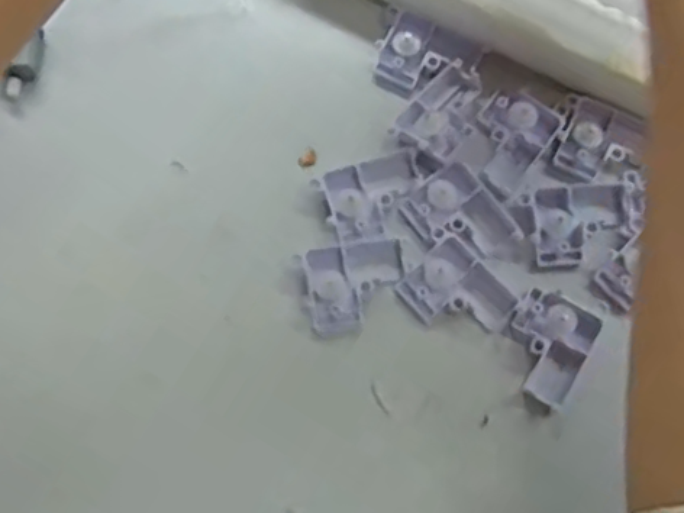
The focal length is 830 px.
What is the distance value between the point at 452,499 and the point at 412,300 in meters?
0.087

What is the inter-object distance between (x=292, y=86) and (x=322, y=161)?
0.044 m

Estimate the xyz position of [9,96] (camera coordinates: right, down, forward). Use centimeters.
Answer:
(-15.8, -7.6, 39.7)

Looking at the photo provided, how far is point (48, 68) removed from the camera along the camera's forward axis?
15.98 inches

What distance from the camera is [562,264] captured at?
0.378 meters

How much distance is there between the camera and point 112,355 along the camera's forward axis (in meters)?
0.366

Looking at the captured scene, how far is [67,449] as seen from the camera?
1.167ft

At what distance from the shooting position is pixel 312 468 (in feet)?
1.166

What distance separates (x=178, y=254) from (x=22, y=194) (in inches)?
3.11

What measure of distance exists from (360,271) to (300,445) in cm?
8.0

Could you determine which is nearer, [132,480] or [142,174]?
[132,480]

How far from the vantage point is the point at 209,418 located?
359 mm

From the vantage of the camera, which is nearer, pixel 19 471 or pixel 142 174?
pixel 19 471

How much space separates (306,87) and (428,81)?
5.9 centimetres

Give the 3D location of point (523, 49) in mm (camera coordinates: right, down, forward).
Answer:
(85, -97, 386)

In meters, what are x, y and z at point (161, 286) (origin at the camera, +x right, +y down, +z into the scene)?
(-0.081, 0.013, 0.373)

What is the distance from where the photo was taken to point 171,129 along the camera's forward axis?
0.398m

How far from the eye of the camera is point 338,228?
0.375 meters

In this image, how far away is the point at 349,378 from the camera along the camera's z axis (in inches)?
14.40

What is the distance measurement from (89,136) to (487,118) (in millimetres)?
190
